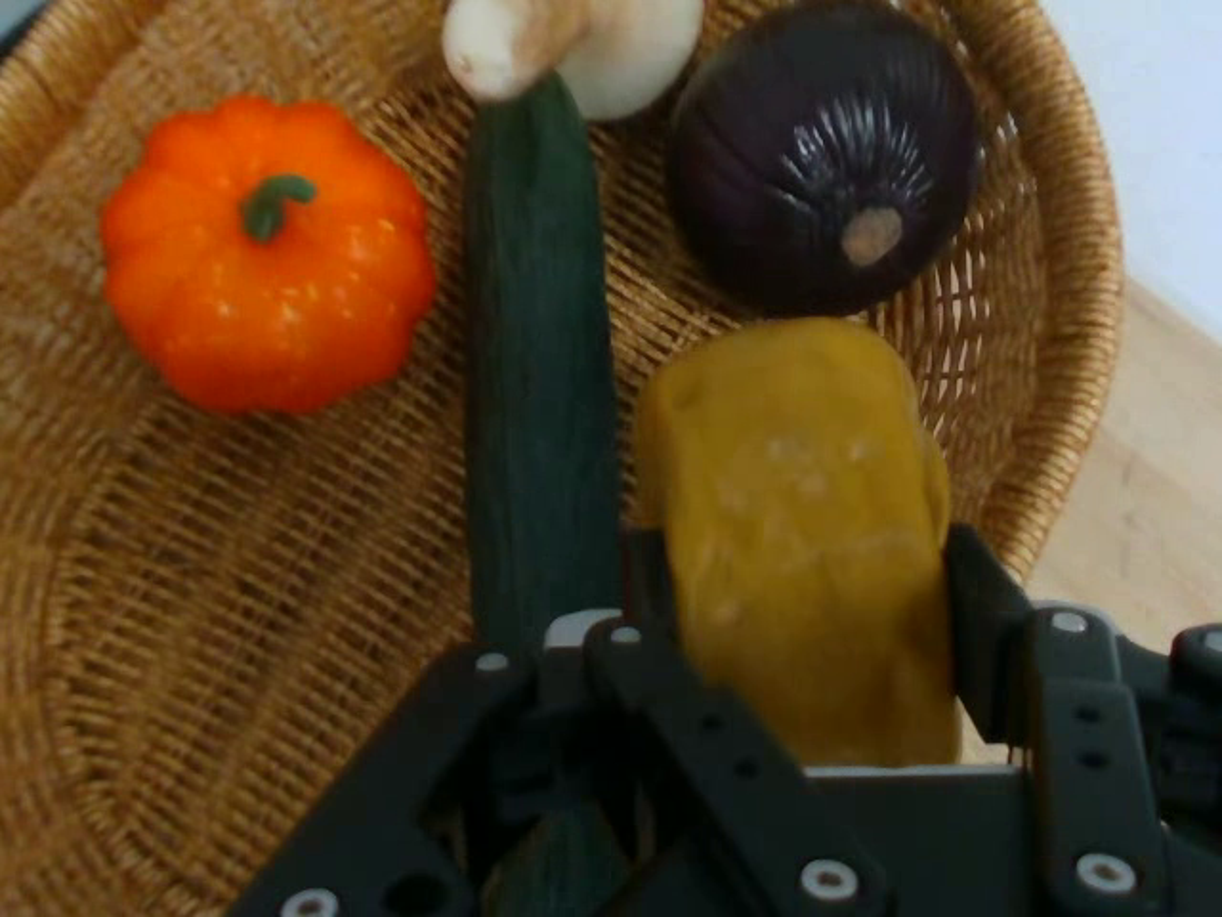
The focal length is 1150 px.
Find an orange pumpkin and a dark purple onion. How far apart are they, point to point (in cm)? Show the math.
Orange pumpkin: at (270, 251), depth ≈ 27.3 cm
Dark purple onion: at (823, 153), depth ≈ 27.7 cm
Difference in the image plane ≈ 13.3 cm
Depth difference = 27.7 - 27.3 = 0.4 cm
Total distance = √(difference in the image plane² + depth difference²) = √(13.3² + 0.4²) = 13.3 cm
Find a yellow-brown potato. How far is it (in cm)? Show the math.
Position in the image: (800, 526)
Edges: (665, 550), (945, 539)
Size in the image = √((945 - 665)² + (550 - 539)²) = 280 px
Actual size ≈ 4.4 cm
Distance from the camera = focal length · actual size / size in the image = 1150 · 4.4 / 280 = 18.1 cm
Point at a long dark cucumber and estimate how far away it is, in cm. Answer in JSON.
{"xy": [541, 383], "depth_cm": 27.4}
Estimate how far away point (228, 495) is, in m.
0.324
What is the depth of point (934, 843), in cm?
10.8
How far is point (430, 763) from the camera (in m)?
0.121
